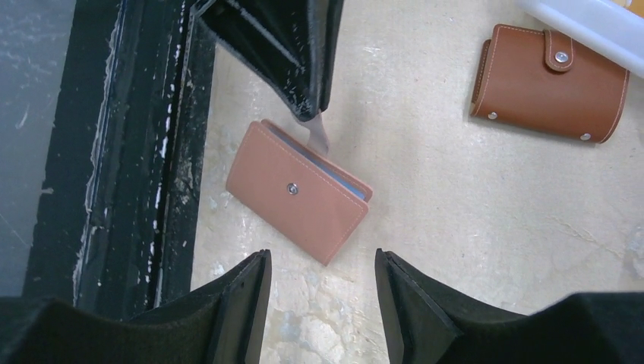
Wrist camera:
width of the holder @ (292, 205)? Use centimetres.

about 6.8 cm

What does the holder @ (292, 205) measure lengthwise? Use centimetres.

about 10.5 cm

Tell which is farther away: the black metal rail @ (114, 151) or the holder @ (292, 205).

the black metal rail

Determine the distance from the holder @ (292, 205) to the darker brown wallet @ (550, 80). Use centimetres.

about 22.5 cm

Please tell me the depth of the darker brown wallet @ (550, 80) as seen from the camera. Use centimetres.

about 25.6 cm

